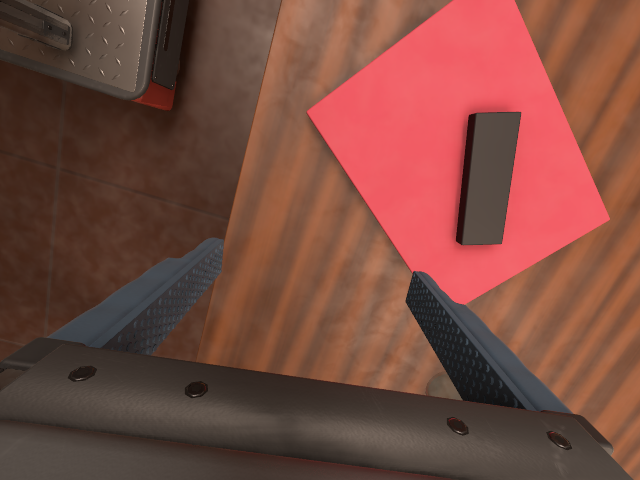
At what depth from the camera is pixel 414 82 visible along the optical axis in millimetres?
332

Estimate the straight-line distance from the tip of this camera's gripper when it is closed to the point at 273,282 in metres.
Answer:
0.214

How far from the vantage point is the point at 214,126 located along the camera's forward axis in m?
0.794

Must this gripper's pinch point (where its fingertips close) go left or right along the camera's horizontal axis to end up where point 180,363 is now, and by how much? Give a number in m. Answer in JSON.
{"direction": "left", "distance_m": 0.031}

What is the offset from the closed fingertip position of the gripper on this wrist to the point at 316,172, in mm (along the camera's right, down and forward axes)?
(-2, -104, 163)

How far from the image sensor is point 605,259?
40.5 centimetres

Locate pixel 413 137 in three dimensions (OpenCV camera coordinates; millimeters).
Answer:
(108, -118, 348)

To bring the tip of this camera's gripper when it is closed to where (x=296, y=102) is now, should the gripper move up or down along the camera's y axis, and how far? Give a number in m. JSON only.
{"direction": "up", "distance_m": 0.180}

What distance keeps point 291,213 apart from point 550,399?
0.317m

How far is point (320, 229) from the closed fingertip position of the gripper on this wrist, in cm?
18.6

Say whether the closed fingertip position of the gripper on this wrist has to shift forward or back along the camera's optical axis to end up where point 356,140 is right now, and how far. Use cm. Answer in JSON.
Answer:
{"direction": "forward", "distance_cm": 14.1}

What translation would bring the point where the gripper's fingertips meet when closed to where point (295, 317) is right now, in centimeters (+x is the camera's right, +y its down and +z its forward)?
(-3.3, 8.7, 21.7)

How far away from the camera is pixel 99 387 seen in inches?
2.43

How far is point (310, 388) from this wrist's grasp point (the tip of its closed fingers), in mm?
137

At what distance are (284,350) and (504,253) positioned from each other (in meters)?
0.326

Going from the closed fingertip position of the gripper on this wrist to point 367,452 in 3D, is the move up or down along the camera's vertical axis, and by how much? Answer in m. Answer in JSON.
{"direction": "down", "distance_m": 0.019}

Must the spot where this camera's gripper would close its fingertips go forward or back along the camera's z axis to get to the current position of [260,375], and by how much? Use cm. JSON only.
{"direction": "back", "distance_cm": 13.5}

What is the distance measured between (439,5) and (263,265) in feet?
1.176

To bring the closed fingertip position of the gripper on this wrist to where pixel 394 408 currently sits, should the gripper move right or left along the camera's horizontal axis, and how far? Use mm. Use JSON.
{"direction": "right", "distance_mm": 19}

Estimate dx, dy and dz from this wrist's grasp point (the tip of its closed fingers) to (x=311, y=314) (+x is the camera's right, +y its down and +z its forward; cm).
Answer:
(-1.0, 8.3, 21.6)
